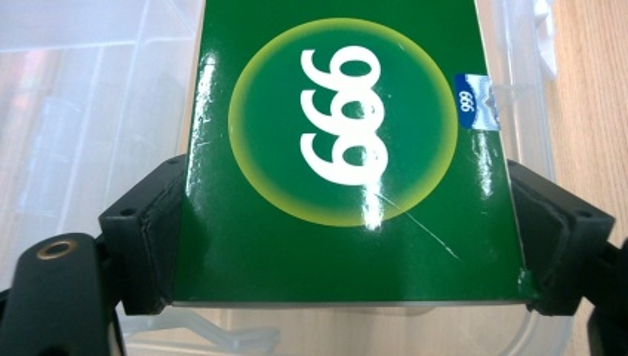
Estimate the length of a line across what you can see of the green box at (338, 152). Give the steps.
Actual size ≈ 8.0 cm
Edge pixels: (190, 152), (501, 152)
Size in pixels = 501 - 190 = 311 px
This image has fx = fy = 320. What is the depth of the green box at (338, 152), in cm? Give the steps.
Depth = focal length · actual size / size in pixels = 320 · 8.0 / 311 = 8.2 cm
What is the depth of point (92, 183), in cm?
24.1
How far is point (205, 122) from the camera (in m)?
0.084
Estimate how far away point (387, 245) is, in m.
0.075
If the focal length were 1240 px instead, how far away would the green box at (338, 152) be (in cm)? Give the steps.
Depth = focal length · actual size / size in pixels = 1240 · 8.0 / 311 = 31.9 cm
